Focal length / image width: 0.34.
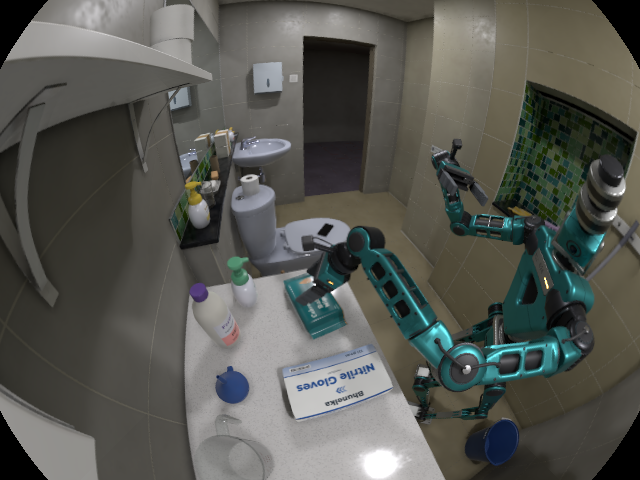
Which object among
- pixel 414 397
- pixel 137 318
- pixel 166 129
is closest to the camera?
pixel 137 318

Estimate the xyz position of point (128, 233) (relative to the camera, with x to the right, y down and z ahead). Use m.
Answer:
(-0.398, -0.014, 0.332)

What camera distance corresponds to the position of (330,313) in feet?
1.76

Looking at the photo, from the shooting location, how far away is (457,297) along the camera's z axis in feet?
4.67

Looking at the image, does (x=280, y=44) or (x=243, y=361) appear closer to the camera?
(x=243, y=361)

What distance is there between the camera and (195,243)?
2.041ft

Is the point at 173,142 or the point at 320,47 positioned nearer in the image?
the point at 173,142

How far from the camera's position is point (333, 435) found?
335 millimetres

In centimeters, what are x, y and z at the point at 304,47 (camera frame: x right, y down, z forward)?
(-34.9, -433.1, 356.9)

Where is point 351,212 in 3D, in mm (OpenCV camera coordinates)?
(386, -337, 2644)

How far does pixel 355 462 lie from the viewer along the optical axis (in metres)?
0.28

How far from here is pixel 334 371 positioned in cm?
40.3

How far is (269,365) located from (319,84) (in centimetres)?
570.0

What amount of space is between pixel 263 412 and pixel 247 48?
260.7cm

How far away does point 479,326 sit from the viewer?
70.6 centimetres

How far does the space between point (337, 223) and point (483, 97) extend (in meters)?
1.47

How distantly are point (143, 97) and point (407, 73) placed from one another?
282.5 centimetres

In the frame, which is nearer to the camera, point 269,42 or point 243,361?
point 243,361

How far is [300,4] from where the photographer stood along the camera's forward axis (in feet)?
4.21

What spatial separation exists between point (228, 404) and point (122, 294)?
0.33 m

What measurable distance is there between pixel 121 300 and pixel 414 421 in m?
0.66

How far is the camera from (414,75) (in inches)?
74.71

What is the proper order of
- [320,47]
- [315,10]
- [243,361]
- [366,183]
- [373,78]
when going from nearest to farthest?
[243,361] → [315,10] → [373,78] → [366,183] → [320,47]
